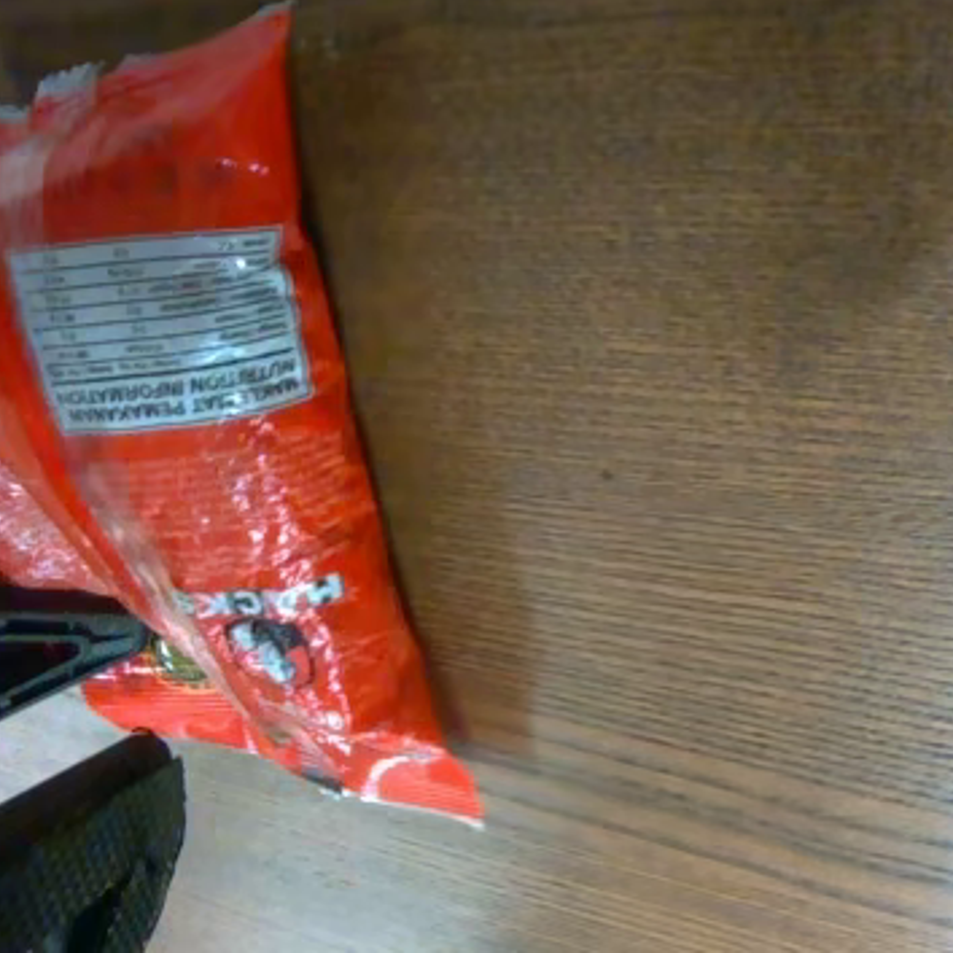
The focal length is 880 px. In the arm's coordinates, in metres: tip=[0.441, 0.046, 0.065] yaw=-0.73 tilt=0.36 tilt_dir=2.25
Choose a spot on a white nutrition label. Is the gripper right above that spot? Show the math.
White nutrition label: at (157, 316)
Spot straight below the gripper: (734, 525)
Offset right in the picture ≈ -0.097 m
Offset up in the picture ≈ 0.035 m
Picture right, in the arm's axes = (cos(yaw), sin(yaw)) = (cos(-0.73), sin(-0.73)) = (0.745, -0.667)
Picture up, in the arm's axes = (-sin(yaw), cos(yaw)) = (0.667, 0.745)
Move = offset right × picture right + offset up × picture up = -0.097 × (0.745, -0.667) + 0.035 × (0.667, 0.745) = (-0.049, 0.091) m
New position = tip + move = (0.441, 0.046) + (-0.049, 0.091) = (0.392, 0.137) m
Length of the move = √((-0.049)² + 0.091²) = 0.103 m
Lined up (within 0.02 m)? 0.103 ≥ 0.02, so no
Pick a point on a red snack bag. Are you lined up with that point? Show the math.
Red snack bag: at (79, 254)
Spot straight below the gripper: (734, 525)
Offset right in the picture ≈ -0.109 m
Offset up in the picture ≈ 0.046 m
Picture right, in the arm's axes = (cos(yaw), sin(yaw)) = (cos(-0.73), sin(-0.73)) = (0.745, -0.667)
Picture up, in the arm's axes = (-sin(yaw), cos(yaw)) = (0.667, 0.745)
Move = offset right × picture right + offset up × picture up = -0.109 × (0.745, -0.667) + 0.046 × (0.667, 0.745) = (-0.051, 0.107) m
New position = tip + move = (0.441, 0.046) + (-0.051, 0.107) = (0.390, 0.153) m
Length of the move = √((-0.051)² + 0.107²) = 0.119 m
Lined up (within 0.02 m)? 0.119 ≥ 0.02, so no
